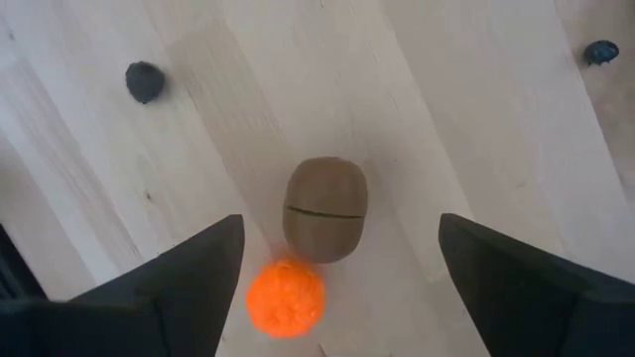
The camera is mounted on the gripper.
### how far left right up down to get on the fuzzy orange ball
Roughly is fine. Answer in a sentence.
That's 30 mm left and 85 mm down.

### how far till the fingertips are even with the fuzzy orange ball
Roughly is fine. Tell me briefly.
Still 67 mm.

